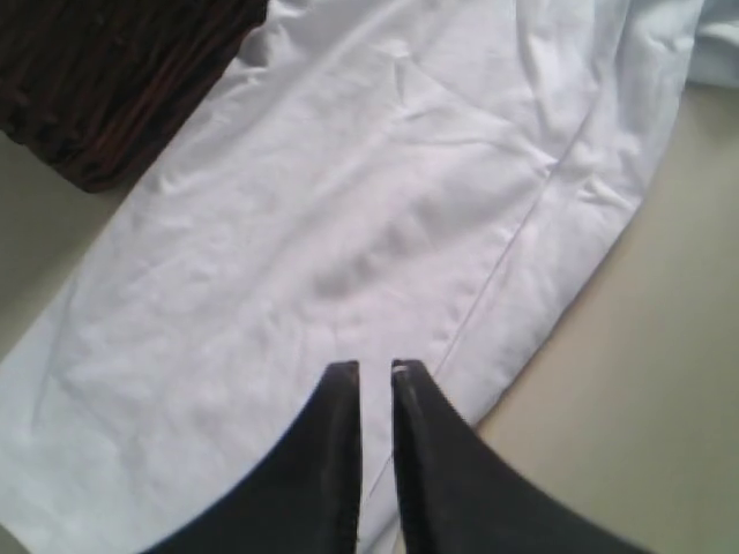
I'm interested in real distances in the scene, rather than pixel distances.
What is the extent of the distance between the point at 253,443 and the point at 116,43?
0.21 metres

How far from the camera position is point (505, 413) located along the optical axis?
0.25m

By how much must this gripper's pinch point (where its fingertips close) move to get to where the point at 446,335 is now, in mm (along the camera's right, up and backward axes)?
(36, -8, -150)

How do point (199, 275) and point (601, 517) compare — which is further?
point (199, 275)

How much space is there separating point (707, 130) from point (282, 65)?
22.8cm

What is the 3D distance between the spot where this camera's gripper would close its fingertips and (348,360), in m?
0.16

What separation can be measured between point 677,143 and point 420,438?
242mm

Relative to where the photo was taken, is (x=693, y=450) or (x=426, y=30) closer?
(x=693, y=450)

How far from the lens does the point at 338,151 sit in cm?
31.5

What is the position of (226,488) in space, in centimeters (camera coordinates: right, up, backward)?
(-6.8, -11.4, -27.6)

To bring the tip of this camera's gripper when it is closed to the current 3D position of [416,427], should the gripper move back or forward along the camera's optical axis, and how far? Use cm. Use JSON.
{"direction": "back", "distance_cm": 3.2}

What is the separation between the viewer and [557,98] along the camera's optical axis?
11.48 inches

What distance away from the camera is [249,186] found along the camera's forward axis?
1.063ft

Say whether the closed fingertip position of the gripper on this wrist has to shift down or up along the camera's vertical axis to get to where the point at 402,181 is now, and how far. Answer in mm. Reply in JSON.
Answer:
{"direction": "up", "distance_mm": 69}

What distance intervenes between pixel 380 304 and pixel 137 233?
0.15 metres

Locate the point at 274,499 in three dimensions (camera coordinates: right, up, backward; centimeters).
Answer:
(-1.1, -3.0, -7.0)

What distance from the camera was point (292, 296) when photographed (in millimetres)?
296

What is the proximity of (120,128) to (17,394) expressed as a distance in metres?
0.16

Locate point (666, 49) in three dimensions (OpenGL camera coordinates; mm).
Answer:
(140, 95, -268)

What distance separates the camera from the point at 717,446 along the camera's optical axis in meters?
0.23

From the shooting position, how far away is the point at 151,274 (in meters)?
0.32

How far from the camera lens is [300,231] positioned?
0.31 metres

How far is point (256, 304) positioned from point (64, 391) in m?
0.12

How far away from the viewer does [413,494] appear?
0.277 feet

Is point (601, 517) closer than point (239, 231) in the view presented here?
Yes
